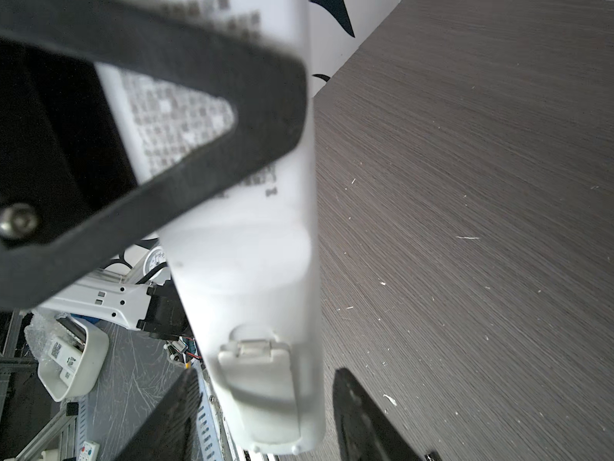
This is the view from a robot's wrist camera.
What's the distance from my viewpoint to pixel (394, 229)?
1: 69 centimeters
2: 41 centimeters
2
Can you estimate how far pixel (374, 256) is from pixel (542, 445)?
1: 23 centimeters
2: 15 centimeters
1
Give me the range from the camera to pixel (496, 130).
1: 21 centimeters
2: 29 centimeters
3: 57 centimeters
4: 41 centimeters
4
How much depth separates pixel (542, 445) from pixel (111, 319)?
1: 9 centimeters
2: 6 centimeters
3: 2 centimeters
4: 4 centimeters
2
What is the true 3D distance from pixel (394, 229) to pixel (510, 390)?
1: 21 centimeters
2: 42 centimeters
1
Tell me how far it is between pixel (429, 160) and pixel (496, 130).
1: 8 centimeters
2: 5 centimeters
1
